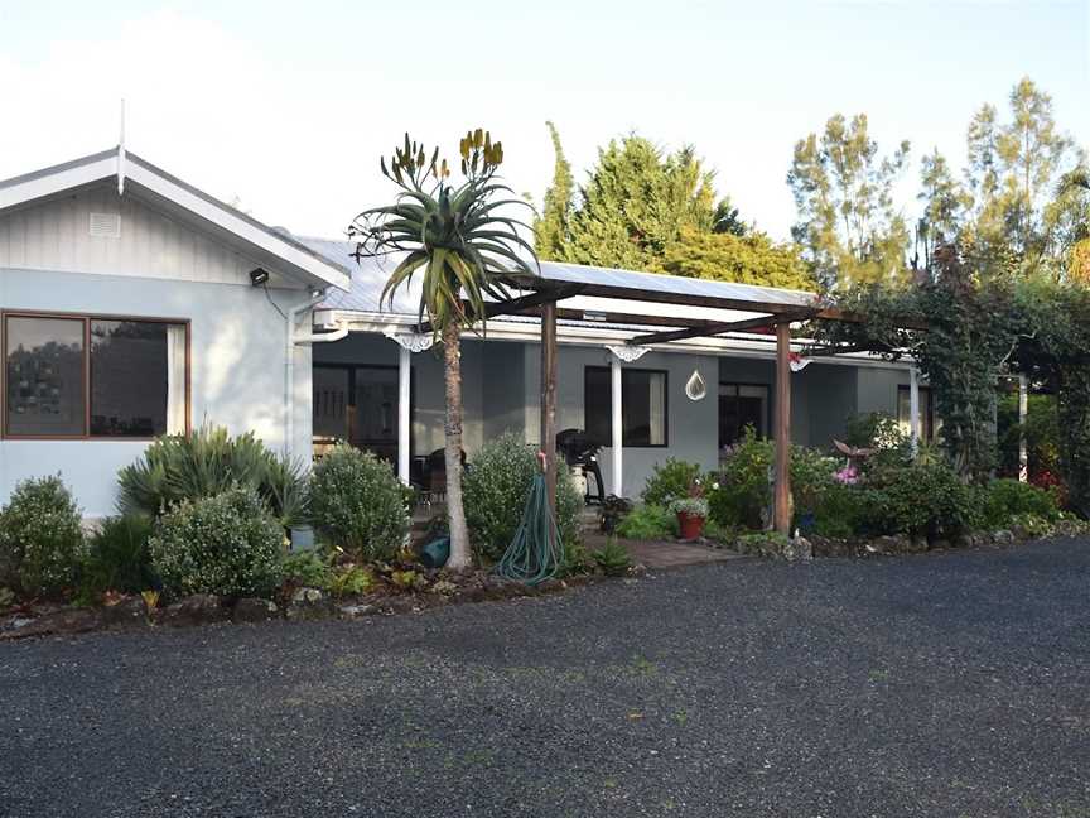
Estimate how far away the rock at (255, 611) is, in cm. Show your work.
Edges: (232, 610), (278, 610)
Actual size ≈ 37.2 cm
Size in the image = 278 − 232 = 46 px
Focal length ≈ 1020 px
Distance from the camera = focal length × actual size ÷ size in the image = 1020 × 37.2 ÷ 46 = 824.9 cm
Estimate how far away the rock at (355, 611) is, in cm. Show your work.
Edges: (340, 612), (374, 609)
Actual size ≈ 28.1 cm
Size in the image = √((374 − 340)² + (612 − 609)²) = 34 px
Distance from the camera = focal length × actual size ÷ size in the image = 1020 × 28.1 ÷ 34 = 843.0 cm
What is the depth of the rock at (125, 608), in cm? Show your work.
Edges: (101, 610), (147, 610)
Actual size ≈ 35.7 cm
Size in the image = 147 − 101 = 46 px
Distance from the camera = focal length × actual size ÷ size in the image = 1020 × 35.7 ÷ 46 = 791.6 cm
